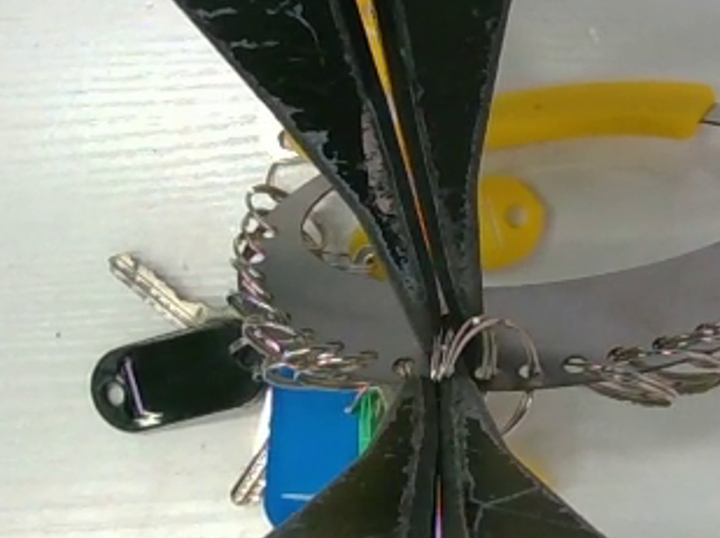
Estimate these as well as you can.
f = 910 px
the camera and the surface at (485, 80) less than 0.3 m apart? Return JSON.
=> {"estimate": true}
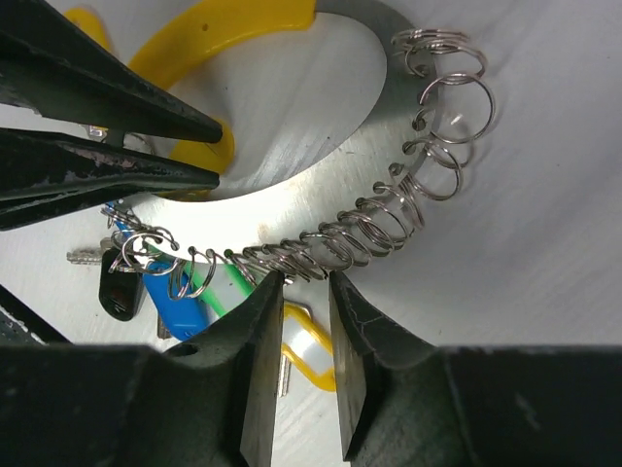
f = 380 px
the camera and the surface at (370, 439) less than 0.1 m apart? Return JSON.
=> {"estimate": true}
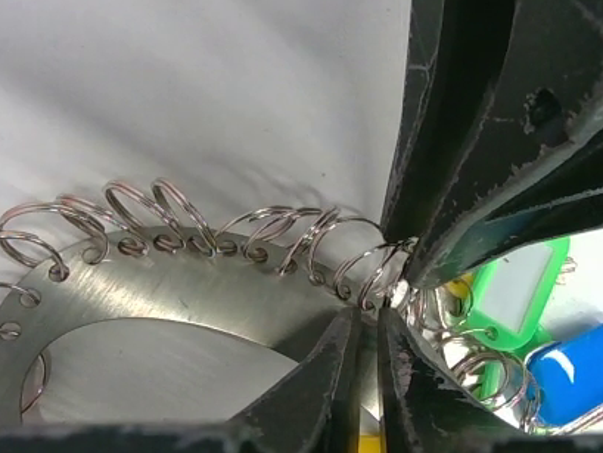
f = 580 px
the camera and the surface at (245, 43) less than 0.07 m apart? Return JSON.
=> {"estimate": false}
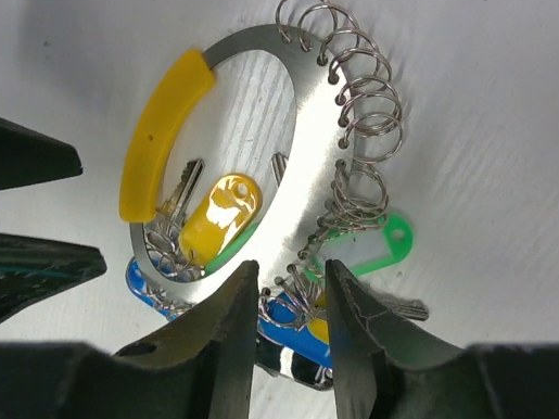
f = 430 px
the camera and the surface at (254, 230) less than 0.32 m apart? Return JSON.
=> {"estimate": true}
